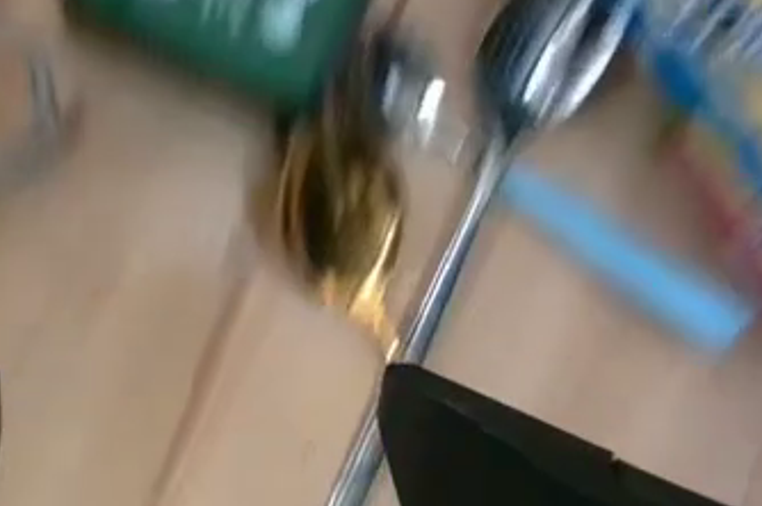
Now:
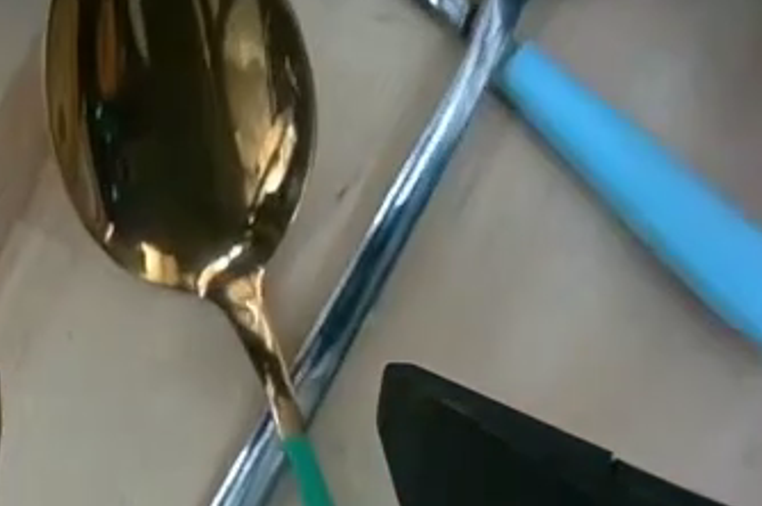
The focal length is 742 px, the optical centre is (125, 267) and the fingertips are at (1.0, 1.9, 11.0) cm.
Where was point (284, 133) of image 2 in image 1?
[393, 214]
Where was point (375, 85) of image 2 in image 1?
[428, 204]
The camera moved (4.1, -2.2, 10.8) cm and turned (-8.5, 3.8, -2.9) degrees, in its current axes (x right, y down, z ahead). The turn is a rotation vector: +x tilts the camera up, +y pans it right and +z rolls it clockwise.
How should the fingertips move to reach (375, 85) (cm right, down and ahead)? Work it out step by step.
Match in image 1: (428, 204)
Lens distortion: small, but the point shifts too little to triangulate reliably
Depth ~ 12.9 cm
Right of the camera = (x - centre x) * depth / focal length = (375 - 125) * 12.9 / 742 = 4.3 cm
Down from the camera = (y - centre y) * depth / focal length = (85 - 267) * 12.9 / 742 = -3.2 cm
Offset = (right, down, depth) - fingertips = (4.3, -3.2, 12.9) - (1.0, 1.9, 11.0) = (3.3, -5.1, 1.9) cm
Between the fingers? no
